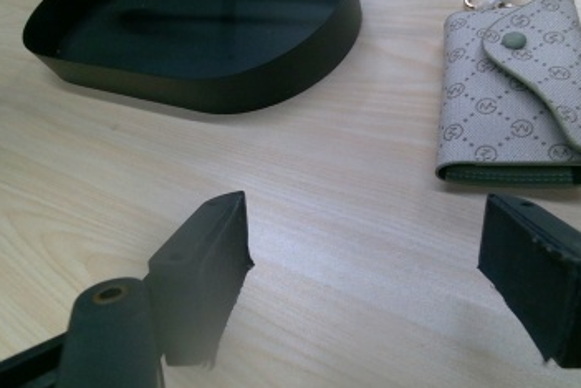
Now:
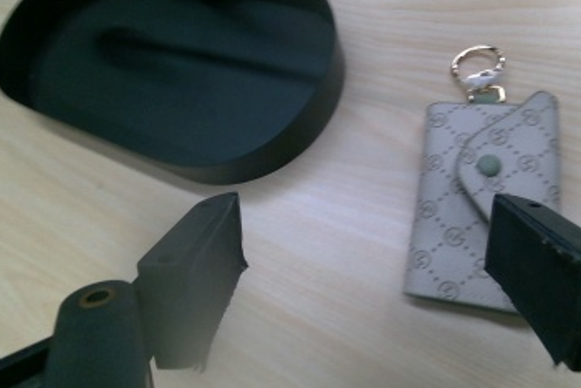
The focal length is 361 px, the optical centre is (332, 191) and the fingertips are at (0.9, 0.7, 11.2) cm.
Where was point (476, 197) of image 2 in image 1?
[505, 64]
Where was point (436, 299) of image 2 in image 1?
[474, 164]
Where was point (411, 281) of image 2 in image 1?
[444, 153]
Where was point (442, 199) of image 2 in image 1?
[469, 79]
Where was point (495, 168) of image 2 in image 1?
[521, 41]
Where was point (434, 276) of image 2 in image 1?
[469, 142]
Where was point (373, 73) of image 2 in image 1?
[389, 15]
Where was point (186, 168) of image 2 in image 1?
[194, 83]
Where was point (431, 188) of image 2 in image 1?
[456, 73]
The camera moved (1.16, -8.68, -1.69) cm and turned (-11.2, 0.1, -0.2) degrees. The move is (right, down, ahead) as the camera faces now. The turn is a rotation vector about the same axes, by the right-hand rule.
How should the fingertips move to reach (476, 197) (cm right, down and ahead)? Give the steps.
Match in image 1: (505, 64)
Lens distortion: small
Without the rotation = (505, 64) rotated by (11.2, -0.1, 0.2) degrees = (521, -21)
Disparity in y = -21 - 197 = -218 px
Pixels from centre = -21 - 191 = -212 px
Depth = (focal length × move down - pixels from centre × move ahead) / disparity = (361 × (-8.68) - (-212) × (-1.69)) / (-218) = (-3133.48 - 358.28) / (-218) = -3491.76 / (-218) = 16.0 cm
Right of the camera = (x - centre x) × depth / focal length = (476 - 332) × 16.0 / 361 = 6.4 cm
Down from the camera = (y - centre y) × depth / focal length = (197 - 191) × 16.0 / 361 = 0.3 cm
Offset = (right, down, depth) - fingertips = (6.4, 0.3, 16.0) - (0.9, 0.7, 11.2) = (5.5, -0.4, 4.8) cm
Between the fingers? no
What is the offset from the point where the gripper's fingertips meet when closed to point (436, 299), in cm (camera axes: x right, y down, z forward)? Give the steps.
Match in image 1: (474, 164)
Lens distortion: small
Without the rotation = (474, 164) rotated by (11.2, -0.1, 0.2) degrees = (478, 92)
Disparity in y = 92 - 299 = -207 px
Pixels from centre = 92 - 191 = -99 px
Depth = (focal length × move down - pixels from centre × move ahead) / disparity = (361 × (-8.68) - (-99) × (-1.69)) / (-207) = (-3133.48 - 167.31) / (-207) = -3300.79 / (-207) = 15.9 cm
Right of the camera = (x - centre x) × depth / focal length = (436 - 332) × 15.9 / 361 = 4.6 cm
Down from the camera = (y - centre y) × depth / focal length = (299 - 191) × 15.9 / 361 = 4.8 cm
Offset = (right, down, depth) - fingertips = (4.6, 4.8, 15.9) - (0.9, 0.7, 11.2) = (3.7, 4.1, 4.7) cm
Between the fingers? no
